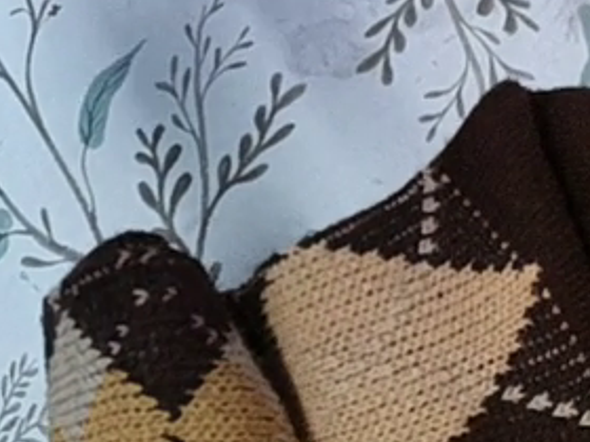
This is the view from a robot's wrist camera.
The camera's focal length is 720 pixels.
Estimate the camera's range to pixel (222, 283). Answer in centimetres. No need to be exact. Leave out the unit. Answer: 13
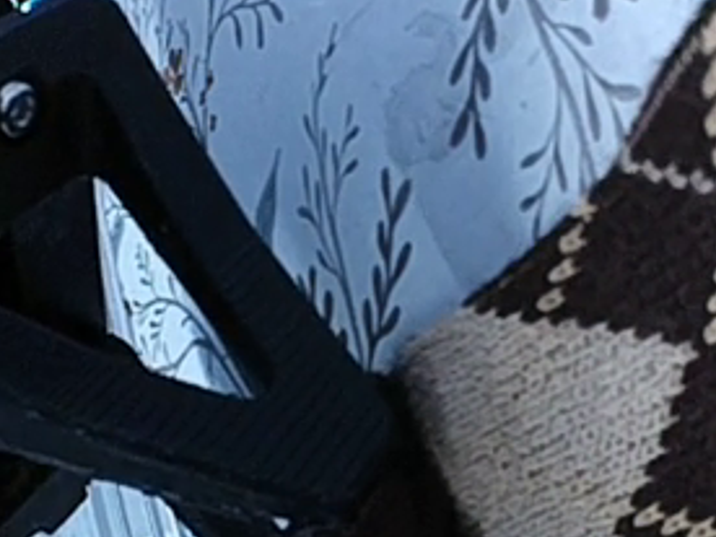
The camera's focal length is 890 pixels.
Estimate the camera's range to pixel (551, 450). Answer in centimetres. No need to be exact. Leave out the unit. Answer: 9
